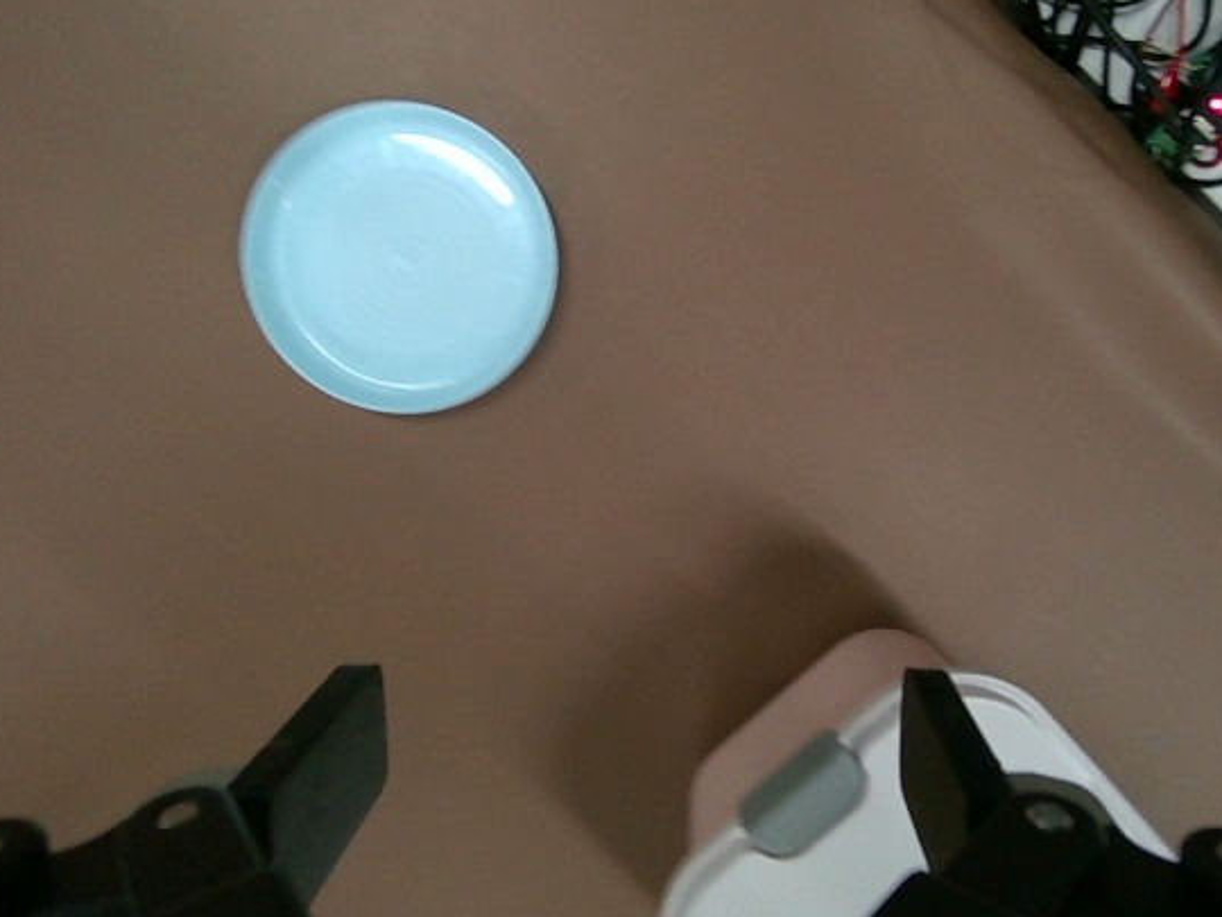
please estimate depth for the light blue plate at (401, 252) 537 millimetres
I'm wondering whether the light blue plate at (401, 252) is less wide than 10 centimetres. nope
